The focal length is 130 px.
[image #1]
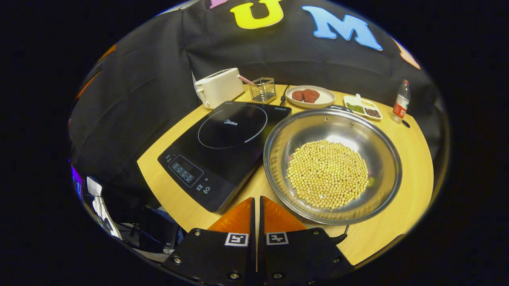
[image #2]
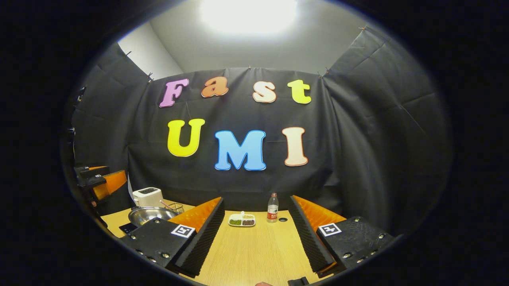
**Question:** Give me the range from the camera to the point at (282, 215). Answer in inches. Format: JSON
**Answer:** {"estimate_in": 28.4}

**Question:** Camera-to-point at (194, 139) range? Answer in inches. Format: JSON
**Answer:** {"estimate_in": 32.5}

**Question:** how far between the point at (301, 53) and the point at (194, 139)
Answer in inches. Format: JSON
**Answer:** {"estimate_in": 86.7}

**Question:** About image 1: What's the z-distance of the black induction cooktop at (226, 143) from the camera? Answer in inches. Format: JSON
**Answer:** {"estimate_in": 11.7}

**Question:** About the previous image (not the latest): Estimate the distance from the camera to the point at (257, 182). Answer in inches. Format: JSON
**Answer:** {"estimate_in": 10.5}

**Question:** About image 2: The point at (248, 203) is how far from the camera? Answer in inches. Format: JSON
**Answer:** {"estimate_in": 31.6}

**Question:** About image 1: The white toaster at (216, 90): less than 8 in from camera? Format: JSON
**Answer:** {"estimate": false}

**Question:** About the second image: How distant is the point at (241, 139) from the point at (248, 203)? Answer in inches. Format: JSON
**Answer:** {"estimate_in": 19.8}

